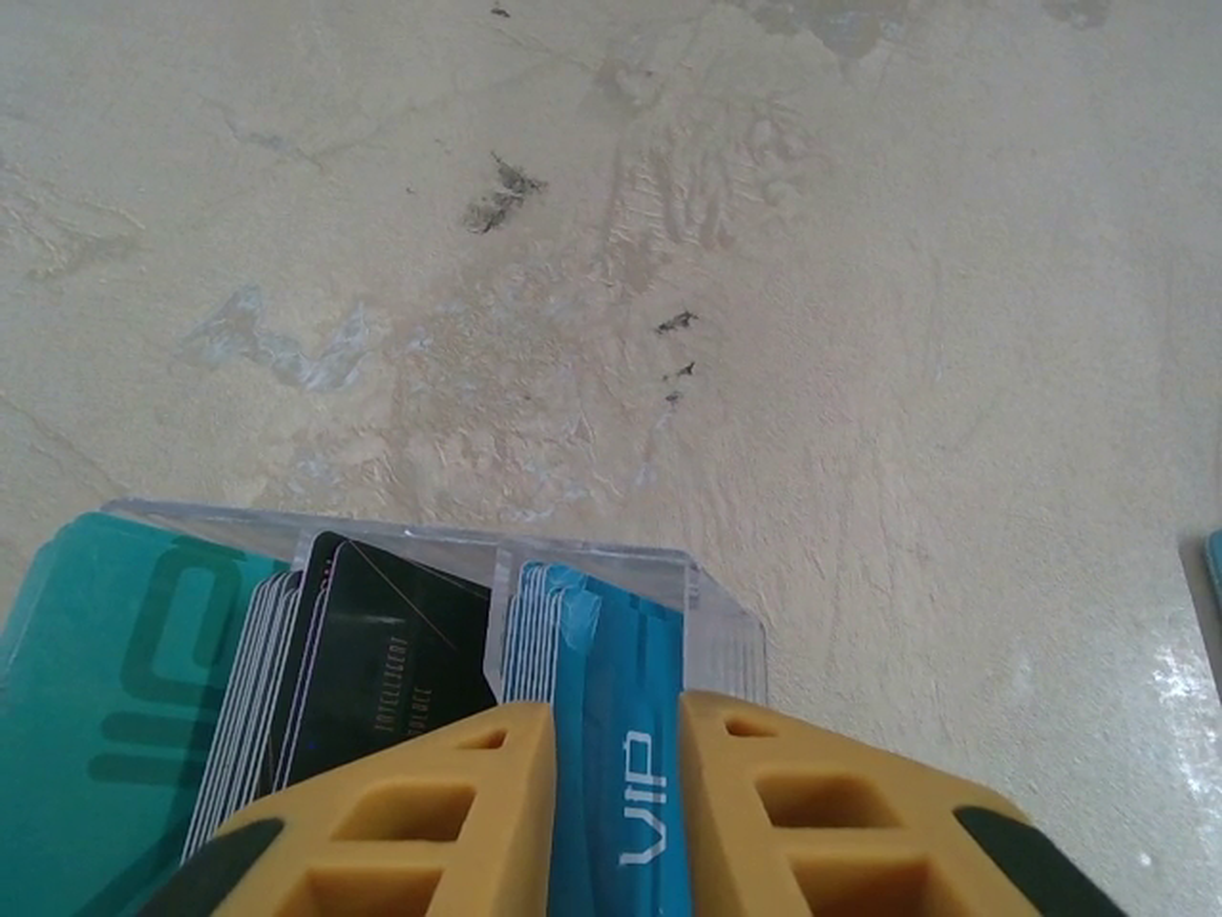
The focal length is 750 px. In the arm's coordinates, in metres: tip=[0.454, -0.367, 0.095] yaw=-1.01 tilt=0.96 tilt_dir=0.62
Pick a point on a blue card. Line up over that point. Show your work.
Blue card: at (623, 640)
Where the gripper would land: (625, 756)
Error right in the image ≈ 0.000 m
Error up in the image ≈ 0.019 m
Image right, in the arm's axes = (cos(yaw), sin(yaw)) = (cos(-1.01), sin(-1.01)) = (0.532, -0.847)
Image up, in the arm's axes = (-sin(yaw), cos(yaw)) = (0.847, 0.532)
Move = error right × image right + error up × image up = 0.000 × (0.532, -0.847) + 0.019 × (0.847, 0.532) = (0.016, 0.010) m
New position = tip + move = (0.454, -0.367) + (0.016, 0.010) = (0.470, -0.357) m
Length of the move = √(0.016² + 0.010²) = 0.019 m
Lined up before moving (within 0.02 m)? 0.019 < 0.02, so yes
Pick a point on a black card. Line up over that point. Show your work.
Black card: at (382, 650)
Where the gripper would land: (625, 756)
Error right in the image ≈ -0.037 m
Error up in the image ≈ 0.014 m
Image right, in the arm's axes = (cos(yaw), sin(yaw)) = (cos(-1.01), sin(-1.01)) = (0.532, -0.847)
Image up, in the arm's axes = (-sin(yaw), cos(yaw)) = (0.847, 0.532)
Move = error right × image right + error up × image up = -0.037 × (0.532, -0.847) + 0.014 × (0.847, 0.532) = (-0.008, 0.039) m
New position = tip + move = (0.454, -0.367) + (-0.008, 0.039) = (0.446, -0.328) m
Length of the move = √((-0.008)² + 0.039²) = 0.040 m
Lined up before moving (within 0.02 m)? 0.040 ≥ 0.02, so no
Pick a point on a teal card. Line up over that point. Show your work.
Teal card: at (115, 707)
Where the gripper would land: (625, 756)
Error right in the image ≈ -0.074 m
Error up in the image ≈ 0.004 m
Image right, in the arm's axes = (cos(yaw), sin(yaw)) = (cos(-1.01), sin(-1.01)) = (0.532, -0.847)
Image up, in the arm's axes = (-sin(yaw), cos(yaw)) = (0.847, 0.532)
Move = error right × image right + error up × image up = -0.074 × (0.532, -0.847) + 0.004 × (0.847, 0.532) = (-0.036, 0.065) m
New position = tip + move = (0.454, -0.367) + (-0.036, 0.065) = (0.418, -0.302) m
Length of the move = √((-0.036)² + 0.065²) = 0.074 m
Lined up before moving (within 0.02 m)? 0.074 ≥ 0.02, so no
